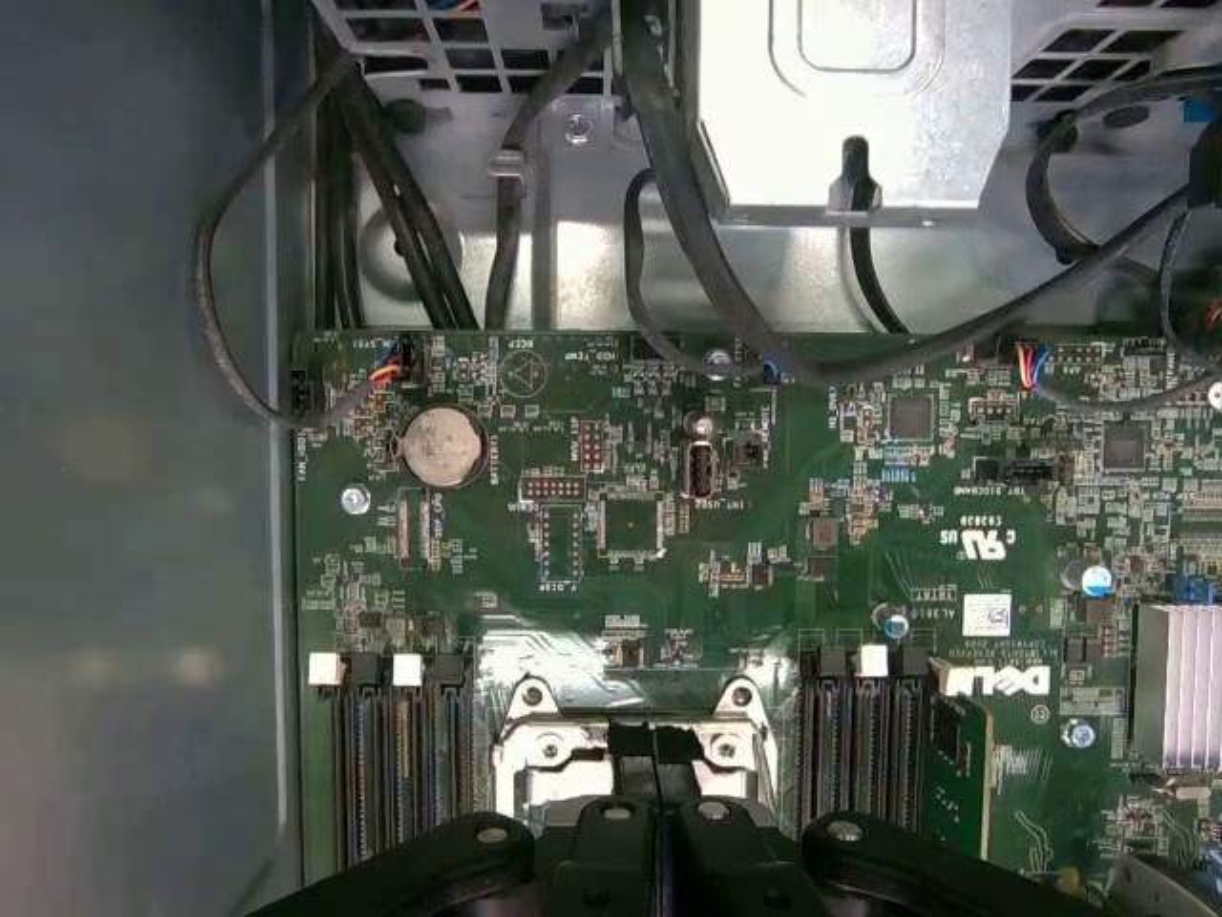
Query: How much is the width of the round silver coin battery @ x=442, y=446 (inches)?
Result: My estimate is 0.9 in.
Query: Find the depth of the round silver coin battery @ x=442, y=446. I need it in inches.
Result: The depth is 7.7 in.
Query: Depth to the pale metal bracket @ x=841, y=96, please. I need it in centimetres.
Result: It's about 11.5 cm away.
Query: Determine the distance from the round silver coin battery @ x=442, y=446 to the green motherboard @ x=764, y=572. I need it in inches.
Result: It comes to 3.6 in.
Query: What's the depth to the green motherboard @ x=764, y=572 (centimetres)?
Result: It's roughly 20.3 cm from the lens.
